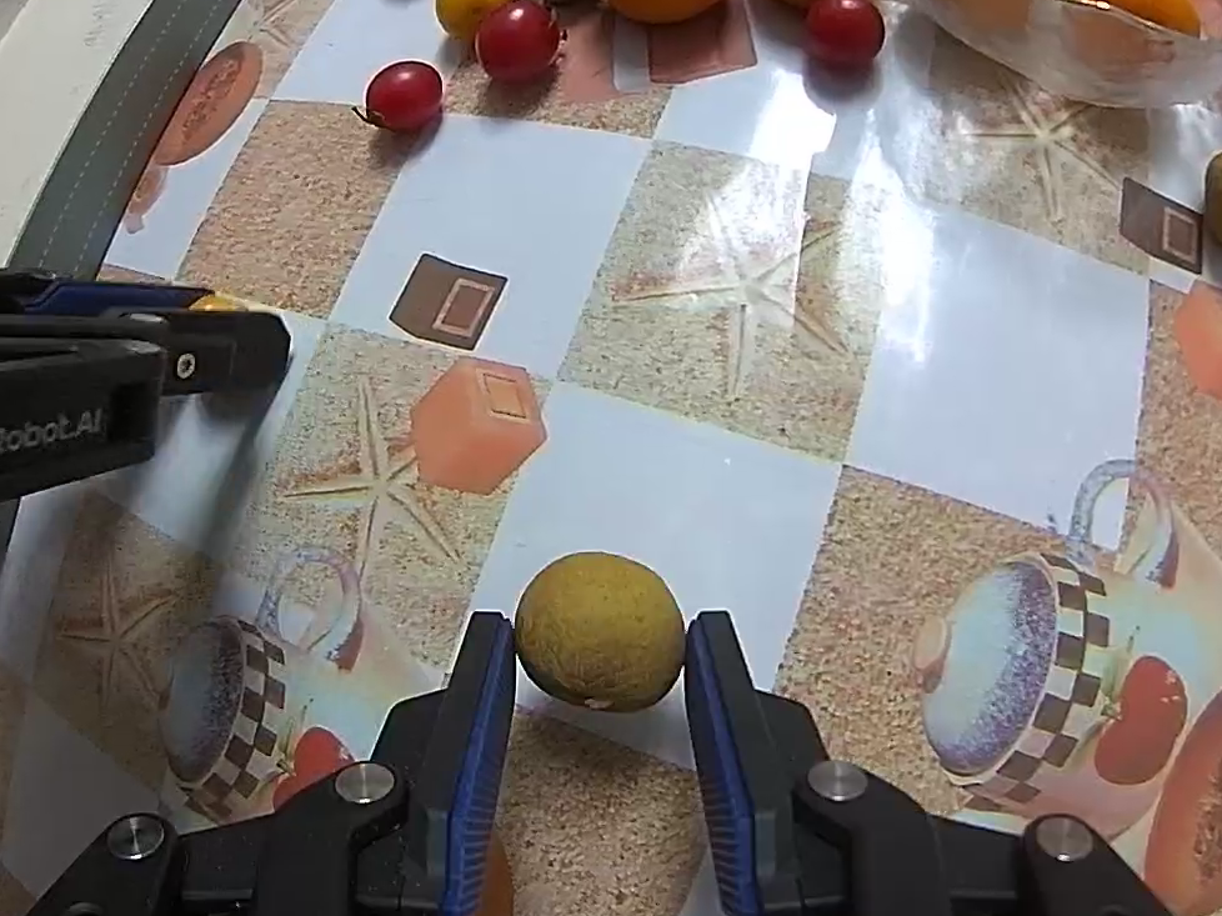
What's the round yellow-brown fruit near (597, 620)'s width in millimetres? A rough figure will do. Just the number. 27
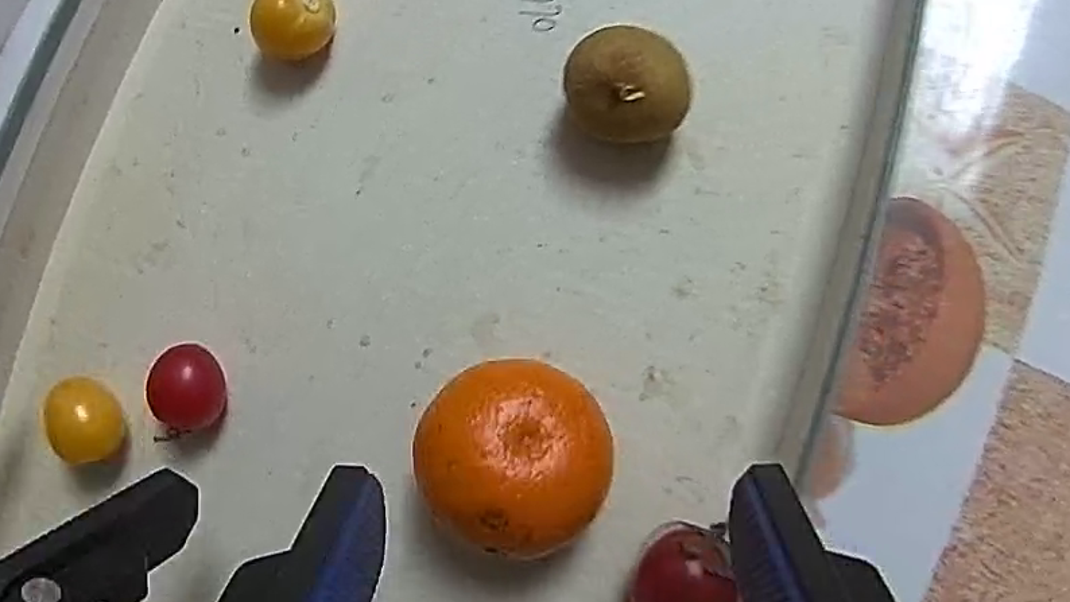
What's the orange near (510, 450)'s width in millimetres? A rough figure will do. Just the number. 39
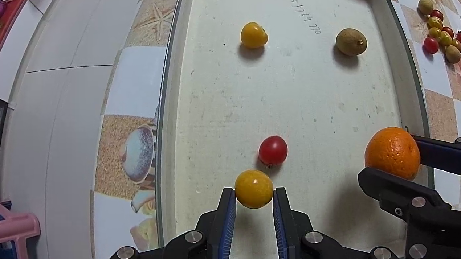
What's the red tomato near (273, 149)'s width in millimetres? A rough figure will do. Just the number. 20
